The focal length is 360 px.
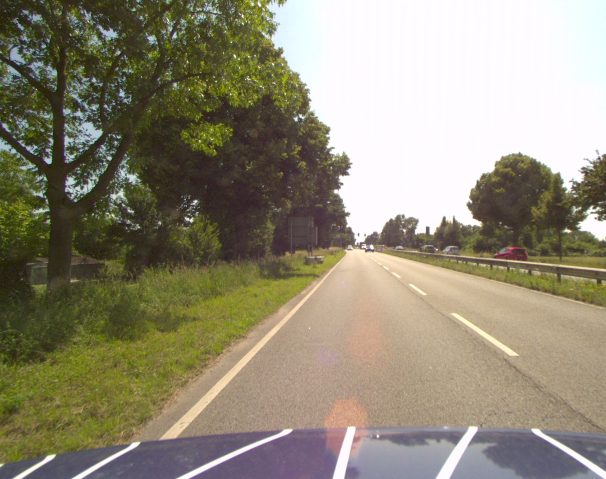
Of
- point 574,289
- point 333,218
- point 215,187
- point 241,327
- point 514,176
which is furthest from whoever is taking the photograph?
point 333,218

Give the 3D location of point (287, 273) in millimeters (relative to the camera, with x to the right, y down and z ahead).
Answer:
(-695, 1888, 20115)

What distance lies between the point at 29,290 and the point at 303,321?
15.1 m

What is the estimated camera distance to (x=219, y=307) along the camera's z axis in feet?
31.8

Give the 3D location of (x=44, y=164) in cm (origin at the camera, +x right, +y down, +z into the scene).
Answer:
(-605, -178, 961)

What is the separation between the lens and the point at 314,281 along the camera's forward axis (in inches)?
640

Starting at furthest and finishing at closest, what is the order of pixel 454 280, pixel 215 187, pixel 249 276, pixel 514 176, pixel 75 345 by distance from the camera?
pixel 514 176 → pixel 215 187 → pixel 454 280 → pixel 249 276 → pixel 75 345

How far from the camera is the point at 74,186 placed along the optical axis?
10002 millimetres

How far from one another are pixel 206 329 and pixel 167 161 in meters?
12.5

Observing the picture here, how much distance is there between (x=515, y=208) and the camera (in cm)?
4456

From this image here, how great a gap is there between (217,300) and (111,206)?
11.9 ft

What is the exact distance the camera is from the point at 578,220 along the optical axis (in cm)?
3375

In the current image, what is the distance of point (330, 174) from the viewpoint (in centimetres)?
2105

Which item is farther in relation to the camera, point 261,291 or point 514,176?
point 514,176

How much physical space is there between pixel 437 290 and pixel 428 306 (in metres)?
3.18

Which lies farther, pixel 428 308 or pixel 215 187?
pixel 215 187

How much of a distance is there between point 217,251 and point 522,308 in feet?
99.7

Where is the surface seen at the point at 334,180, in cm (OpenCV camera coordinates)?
(207, -347, 2131)

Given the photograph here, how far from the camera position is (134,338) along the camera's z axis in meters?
6.70

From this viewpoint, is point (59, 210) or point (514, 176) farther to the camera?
point (514, 176)

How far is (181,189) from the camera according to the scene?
71.4ft

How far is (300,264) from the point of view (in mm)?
25137

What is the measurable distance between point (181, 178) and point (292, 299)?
33.0 feet
